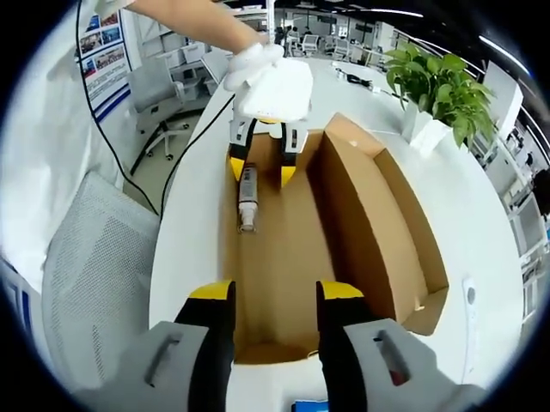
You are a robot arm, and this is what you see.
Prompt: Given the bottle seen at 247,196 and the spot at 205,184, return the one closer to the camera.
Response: bottle seen at 247,196

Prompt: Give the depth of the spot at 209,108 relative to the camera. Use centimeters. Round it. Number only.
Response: 53

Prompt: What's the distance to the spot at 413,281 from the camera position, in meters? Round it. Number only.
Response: 0.17

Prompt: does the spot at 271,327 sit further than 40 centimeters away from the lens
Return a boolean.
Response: false

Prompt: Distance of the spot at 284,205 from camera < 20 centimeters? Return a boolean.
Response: false

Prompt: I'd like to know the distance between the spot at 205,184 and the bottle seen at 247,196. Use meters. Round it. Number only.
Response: 0.12

